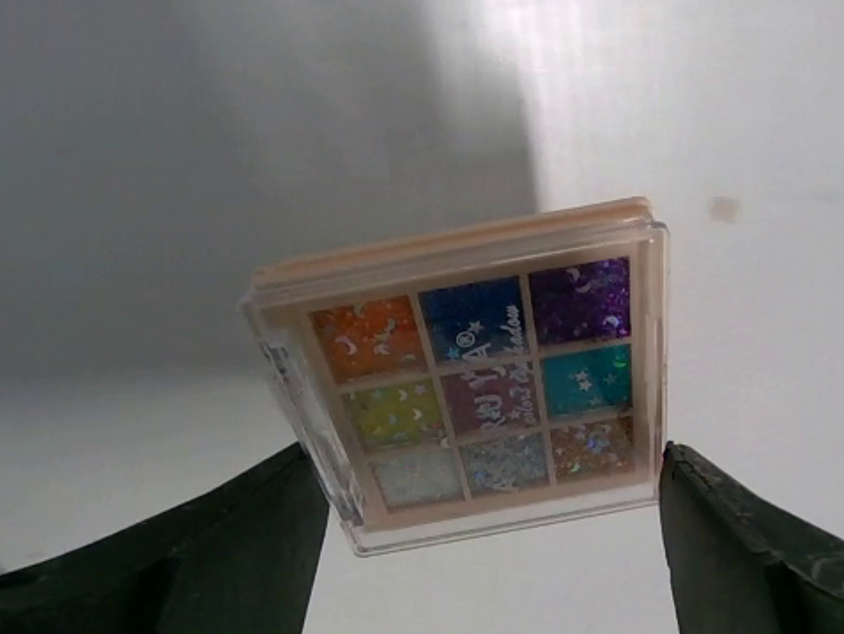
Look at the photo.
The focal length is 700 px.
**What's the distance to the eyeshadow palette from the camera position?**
around 4.6 inches

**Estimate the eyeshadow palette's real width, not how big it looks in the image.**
around 2.6 inches

